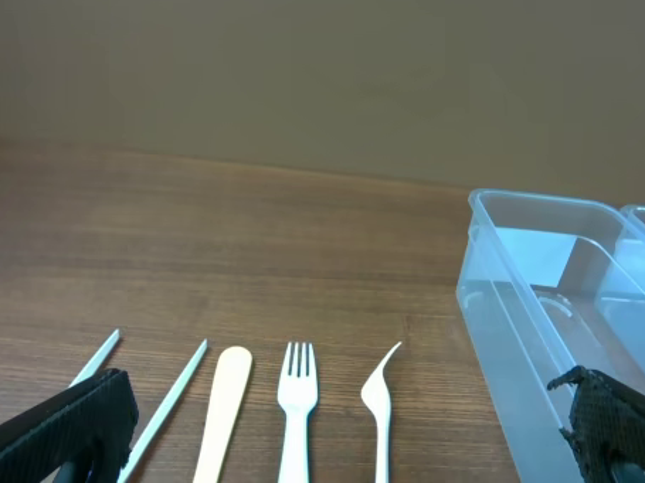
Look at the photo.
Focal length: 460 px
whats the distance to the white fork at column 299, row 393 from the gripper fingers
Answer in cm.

Estimated at 22.1 centimetres.

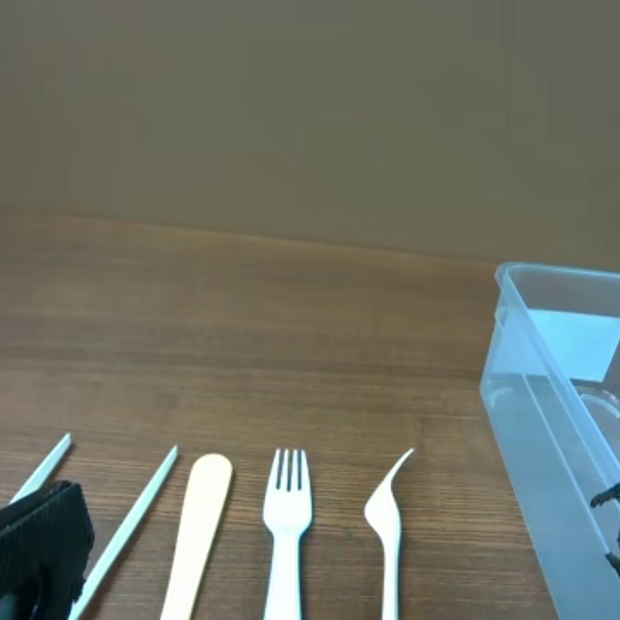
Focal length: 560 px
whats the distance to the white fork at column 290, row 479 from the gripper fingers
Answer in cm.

Estimated at 23.7 centimetres.

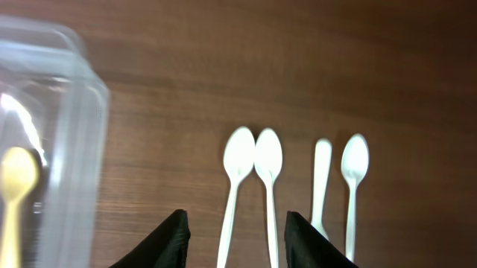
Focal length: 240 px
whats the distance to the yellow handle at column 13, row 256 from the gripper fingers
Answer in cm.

Estimated at 28.2 centimetres.

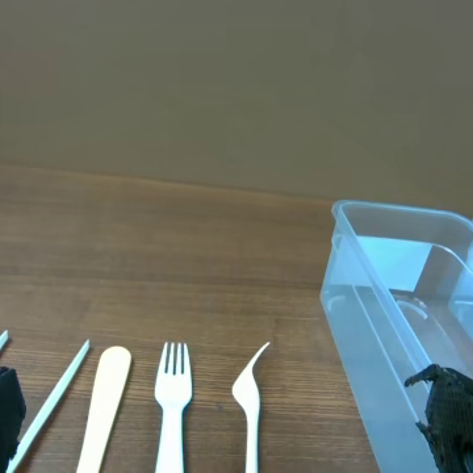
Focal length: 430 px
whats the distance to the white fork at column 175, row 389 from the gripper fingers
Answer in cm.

Estimated at 22.1 centimetres.

